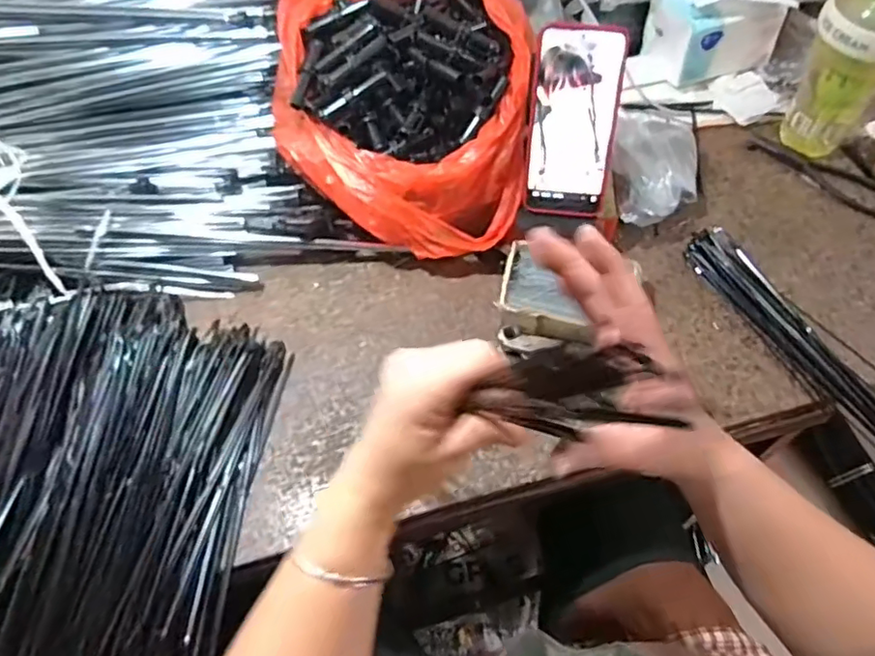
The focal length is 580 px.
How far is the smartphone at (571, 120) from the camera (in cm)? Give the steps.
Opposite edges: (586, 24), (566, 217)
Physical span across the line of sight ≈ 17.8 cm
Span in pixels = √((586 - 566)² + (217 - 24)²) = 194 px
Depth = focal length · physical span / span in pixels = 580 · 17.8 / 194 = 53.2 cm
